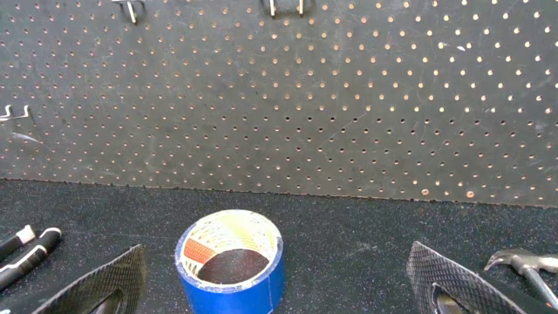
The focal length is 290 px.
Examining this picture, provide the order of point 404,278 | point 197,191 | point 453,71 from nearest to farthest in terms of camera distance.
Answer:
point 404,278 → point 453,71 → point 197,191

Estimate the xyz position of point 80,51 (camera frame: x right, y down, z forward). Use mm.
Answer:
(-232, -129, 334)

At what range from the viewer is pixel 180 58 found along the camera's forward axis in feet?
1.049

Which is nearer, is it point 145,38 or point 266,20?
point 266,20

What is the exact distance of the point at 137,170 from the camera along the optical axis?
1.299 ft

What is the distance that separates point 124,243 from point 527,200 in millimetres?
464

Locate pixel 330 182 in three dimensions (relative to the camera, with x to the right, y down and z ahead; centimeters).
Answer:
(6.6, 2.9, 35.8)

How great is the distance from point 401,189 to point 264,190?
0.562 feet

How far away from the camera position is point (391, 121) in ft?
1.029

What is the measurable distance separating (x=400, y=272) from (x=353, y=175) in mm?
122

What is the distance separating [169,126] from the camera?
0.360m

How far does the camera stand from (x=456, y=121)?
303mm

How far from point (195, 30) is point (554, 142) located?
1.299ft

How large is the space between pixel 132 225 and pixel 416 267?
33.1 cm

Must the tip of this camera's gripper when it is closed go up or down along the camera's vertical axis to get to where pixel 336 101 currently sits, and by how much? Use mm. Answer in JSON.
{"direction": "up", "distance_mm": 94}

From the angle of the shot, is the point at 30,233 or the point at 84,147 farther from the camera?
the point at 84,147

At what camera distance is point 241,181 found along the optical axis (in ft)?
1.241

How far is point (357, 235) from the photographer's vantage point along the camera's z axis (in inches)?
12.16

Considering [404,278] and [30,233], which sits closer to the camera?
[404,278]

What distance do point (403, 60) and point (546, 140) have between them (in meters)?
0.176

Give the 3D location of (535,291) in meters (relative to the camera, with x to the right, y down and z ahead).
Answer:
(0.218, 0.111, 0.240)

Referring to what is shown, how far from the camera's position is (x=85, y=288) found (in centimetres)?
6.9

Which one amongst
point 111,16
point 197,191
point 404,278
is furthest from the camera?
point 197,191

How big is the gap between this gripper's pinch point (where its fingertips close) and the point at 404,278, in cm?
21.3

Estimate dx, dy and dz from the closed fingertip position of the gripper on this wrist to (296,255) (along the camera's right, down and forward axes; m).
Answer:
(0.018, 0.067, 0.188)

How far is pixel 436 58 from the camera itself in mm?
280

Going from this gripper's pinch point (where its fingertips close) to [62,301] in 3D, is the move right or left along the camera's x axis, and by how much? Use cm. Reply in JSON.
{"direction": "left", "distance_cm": 4.8}
